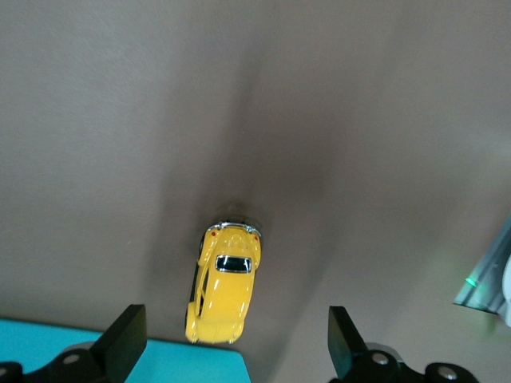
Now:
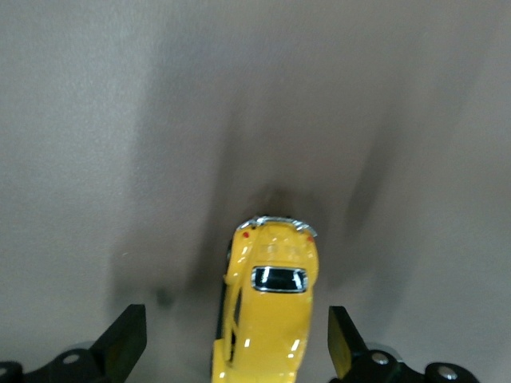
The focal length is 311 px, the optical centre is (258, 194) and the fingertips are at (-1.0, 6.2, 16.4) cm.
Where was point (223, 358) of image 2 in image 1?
[194, 314]
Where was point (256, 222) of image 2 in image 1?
[221, 225]
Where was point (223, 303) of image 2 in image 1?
[196, 278]
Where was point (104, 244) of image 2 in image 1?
[115, 235]
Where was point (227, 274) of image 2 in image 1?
[200, 258]
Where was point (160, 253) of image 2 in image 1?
[154, 242]
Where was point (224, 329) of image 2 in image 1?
[196, 294]
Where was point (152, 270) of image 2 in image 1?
[147, 253]
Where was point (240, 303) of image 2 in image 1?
[207, 278]
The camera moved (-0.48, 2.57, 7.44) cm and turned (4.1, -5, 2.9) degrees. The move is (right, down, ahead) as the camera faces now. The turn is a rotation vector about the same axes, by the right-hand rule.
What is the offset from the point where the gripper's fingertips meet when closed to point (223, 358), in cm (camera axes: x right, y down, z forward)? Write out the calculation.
In image 1: (194, 314)
Lens distortion: small, but the parallax is too slight for a reliable depth
Depth by eye ~ 14.9 cm
Right of the camera = (x - centre x) * depth / focal length = (223 - 258) * 14.9 / 311 = -1.7 cm
Down from the camera = (y - centre y) * depth / focal length = (358 - 194) * 14.9 / 311 = 7.9 cm
From the fingertips = (right, down, depth) - fingertips = (-1.7, 7.9, 14.9) - (-1.0, 6.2, 16.4) = (-0.7, 1.7, -1.5) cm
Between the fingers? maybe
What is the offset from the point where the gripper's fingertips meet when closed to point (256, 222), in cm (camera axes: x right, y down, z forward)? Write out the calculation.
In image 1: (221, 225)
Lens distortion: small
Without the rotation = (221, 225) rotated by (-4.1, 5, -2.9) degrees = (250, 249)
Parallax in y = 249 - 222 = 27 px
Pixels from centre = 249 - 194 = 55 px
Depth = (focal length * move down - pixels from centre * move ahead) / parallax = (311 * 2.57 - 55 * 7.44) / 27 = (799.27 - 409.2) / 27 = 390.07 / 27 = 14.4 cm
Right of the camera = (x - centre x) * depth / focal length = (256 - 258) * 14.4 / 311 = -0.1 cm
Down from the camera = (y - centre y) * depth / focal length = (222 - 194) * 14.4 / 311 = 1.3 cm
From the fingertips = (right, down, depth) - fingertips = (-0.1, 1.3, 14.4) - (-1.0, 6.2, 16.4) = (0.9, -4.9, -2.0) cm
Between the fingers? no
